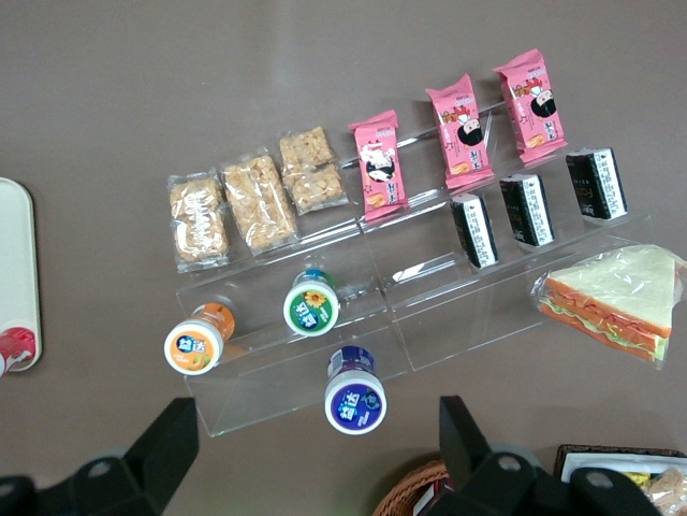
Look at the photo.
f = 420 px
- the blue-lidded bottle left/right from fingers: Right: 14 millimetres
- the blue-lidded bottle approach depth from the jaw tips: 198 millimetres
